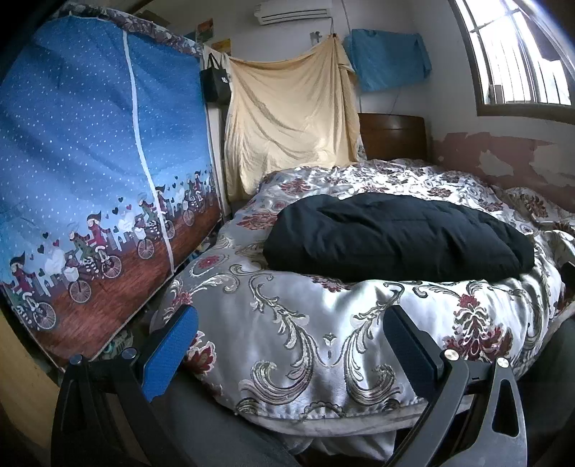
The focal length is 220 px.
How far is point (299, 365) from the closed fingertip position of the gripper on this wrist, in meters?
0.099

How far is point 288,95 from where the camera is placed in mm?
1628

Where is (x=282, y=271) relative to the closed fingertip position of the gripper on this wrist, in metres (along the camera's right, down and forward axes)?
(-0.009, 0.007, 0.178)

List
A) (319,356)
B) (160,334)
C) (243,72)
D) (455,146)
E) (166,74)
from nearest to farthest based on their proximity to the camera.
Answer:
(160,334), (319,356), (166,74), (455,146), (243,72)

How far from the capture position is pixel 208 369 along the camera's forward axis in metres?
0.181

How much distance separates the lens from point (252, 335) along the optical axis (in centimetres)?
20.9

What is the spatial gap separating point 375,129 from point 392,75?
2.017 ft

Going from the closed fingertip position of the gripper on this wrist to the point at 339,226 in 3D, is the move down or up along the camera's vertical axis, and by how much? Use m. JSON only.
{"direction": "up", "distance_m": 0.058}

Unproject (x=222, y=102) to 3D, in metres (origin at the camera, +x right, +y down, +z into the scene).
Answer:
(-0.505, -1.069, 1.392)

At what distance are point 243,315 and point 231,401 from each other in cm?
9.6

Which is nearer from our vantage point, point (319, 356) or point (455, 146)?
point (319, 356)

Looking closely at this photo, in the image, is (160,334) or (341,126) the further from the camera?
(341,126)

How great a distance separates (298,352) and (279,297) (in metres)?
0.073

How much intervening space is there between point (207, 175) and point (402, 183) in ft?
3.962

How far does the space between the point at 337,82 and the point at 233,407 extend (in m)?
2.212

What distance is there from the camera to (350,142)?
1.835m

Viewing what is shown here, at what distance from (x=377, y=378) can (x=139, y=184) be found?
99.2cm

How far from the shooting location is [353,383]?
6.86 inches

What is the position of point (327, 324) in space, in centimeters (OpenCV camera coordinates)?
(4.0, 8.6, 21.4)

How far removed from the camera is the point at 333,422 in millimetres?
162

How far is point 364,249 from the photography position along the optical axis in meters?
0.287

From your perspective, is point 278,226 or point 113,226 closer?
point 278,226

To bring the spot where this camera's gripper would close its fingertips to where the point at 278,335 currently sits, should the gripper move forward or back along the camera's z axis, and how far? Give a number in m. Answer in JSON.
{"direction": "forward", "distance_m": 0.078}

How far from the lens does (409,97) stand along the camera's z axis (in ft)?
5.205

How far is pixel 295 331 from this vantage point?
0.695 ft

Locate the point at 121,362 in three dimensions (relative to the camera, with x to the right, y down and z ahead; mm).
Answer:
(-62, 45, 54)

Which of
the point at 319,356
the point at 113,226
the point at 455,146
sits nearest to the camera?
the point at 319,356
